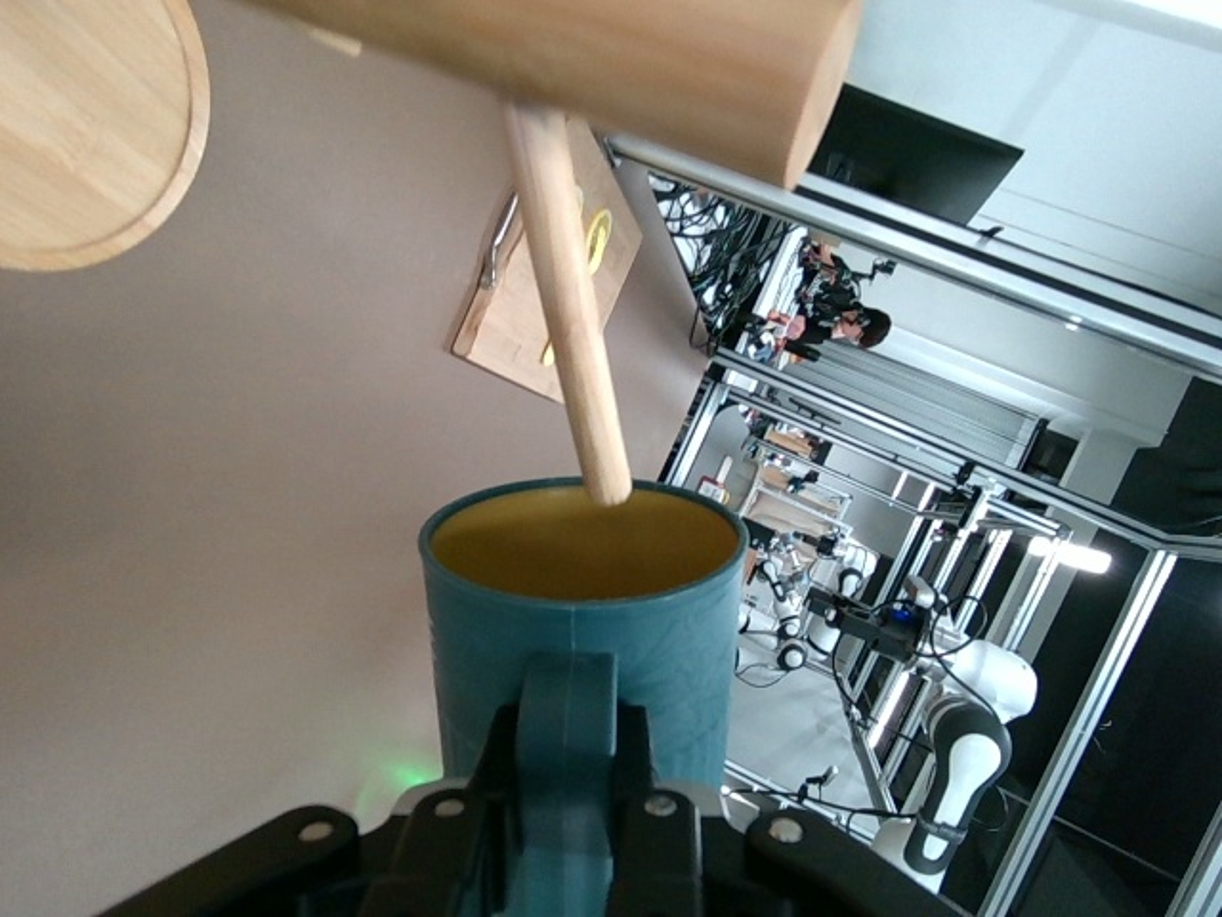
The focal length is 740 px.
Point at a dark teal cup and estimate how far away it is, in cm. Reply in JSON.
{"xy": [575, 610], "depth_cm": 14.2}
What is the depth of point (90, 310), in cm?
32.3
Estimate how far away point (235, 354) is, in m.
0.41
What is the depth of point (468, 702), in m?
0.16
